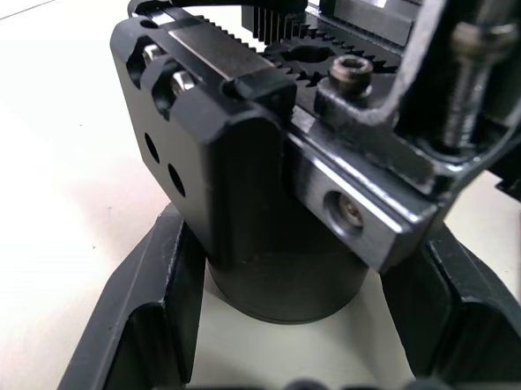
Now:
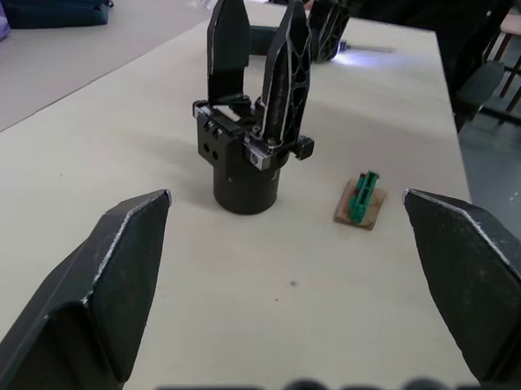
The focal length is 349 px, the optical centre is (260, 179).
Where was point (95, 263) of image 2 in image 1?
on the gripper
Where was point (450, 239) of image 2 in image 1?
on the gripper
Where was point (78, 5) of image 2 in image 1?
out of view
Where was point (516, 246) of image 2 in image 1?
on the gripper
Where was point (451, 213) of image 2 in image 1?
on the gripper
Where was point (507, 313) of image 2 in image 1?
on the gripper
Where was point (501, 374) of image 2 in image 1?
on the gripper
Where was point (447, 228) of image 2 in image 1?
on the gripper
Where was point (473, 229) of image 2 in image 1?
on the gripper
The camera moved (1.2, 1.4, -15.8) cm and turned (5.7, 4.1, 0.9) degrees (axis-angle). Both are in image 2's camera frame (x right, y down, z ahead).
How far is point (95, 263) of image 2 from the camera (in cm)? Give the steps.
Match in image 1: it moves with the camera, so can't triangulate
Depth by eye: about 6.3 cm
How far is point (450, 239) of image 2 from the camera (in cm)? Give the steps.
Match in image 1: it moves with the camera, so can't triangulate
Depth by eye: about 7.8 cm
